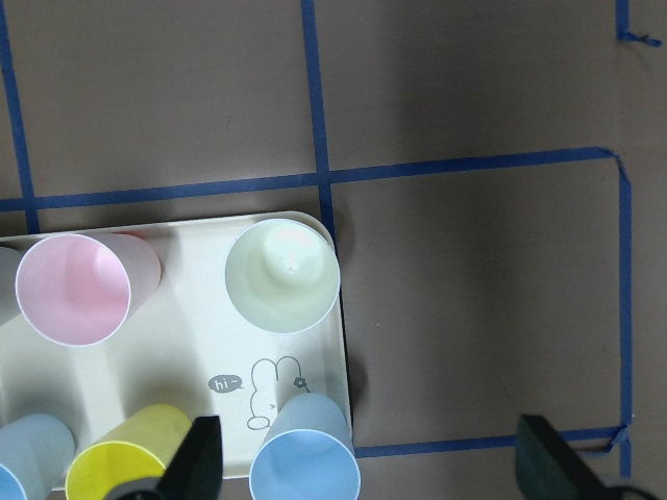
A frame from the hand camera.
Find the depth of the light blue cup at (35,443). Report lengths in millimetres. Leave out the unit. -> 366
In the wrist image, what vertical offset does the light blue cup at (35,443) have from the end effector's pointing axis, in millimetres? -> down 110
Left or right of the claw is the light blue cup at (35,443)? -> left
